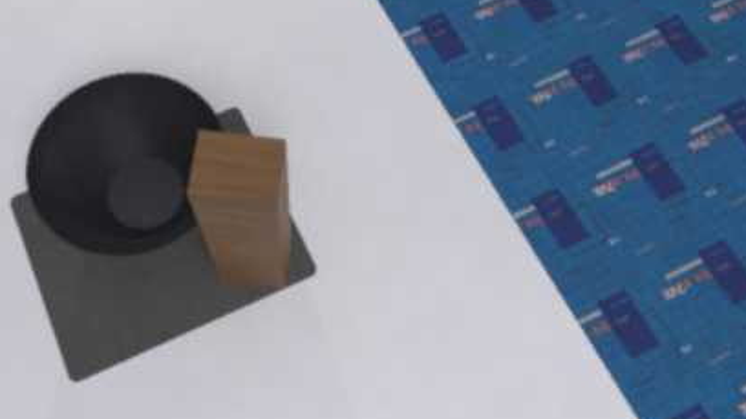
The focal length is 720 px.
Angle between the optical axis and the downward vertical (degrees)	21
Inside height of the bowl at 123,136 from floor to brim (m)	0.083
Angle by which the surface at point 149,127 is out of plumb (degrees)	37
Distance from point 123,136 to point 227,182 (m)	0.290
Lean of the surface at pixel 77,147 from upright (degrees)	34
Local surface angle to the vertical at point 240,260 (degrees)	0
